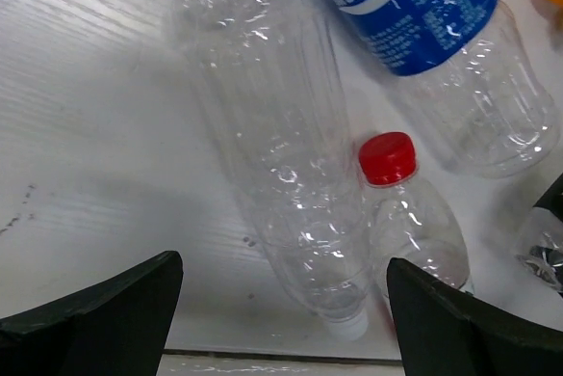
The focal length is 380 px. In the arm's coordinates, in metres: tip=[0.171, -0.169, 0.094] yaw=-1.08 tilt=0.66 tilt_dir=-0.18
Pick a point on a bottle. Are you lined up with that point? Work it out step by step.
Bottle: pixel (449, 40)
Where the gripper would land if it went straight down: (223, 198)
Error right in the image ~ 0.095 m
Error up in the image ~ 0.084 m
Image right, in the arm's axes = (cos(yaw), sin(yaw)) = (cos(-1.08), sin(-1.08)) = (0.471, -0.882)
Image up, in the arm's axes = (-sin(yaw), cos(yaw)) = (0.882, 0.471)
Move = error right * image right + error up * image up = 0.095 * (0.471, -0.882) + 0.084 * (0.882, 0.471) = (0.119, -0.044) m
Goal = tip + move = (0.171, -0.169) + (0.119, -0.044) = (0.290, -0.213) m
Distance to move = sqrt(0.119**2 + (-0.044)**2) = 0.127 m
Lined up (within 0.02 m)? 0.127 >= 0.02, so no
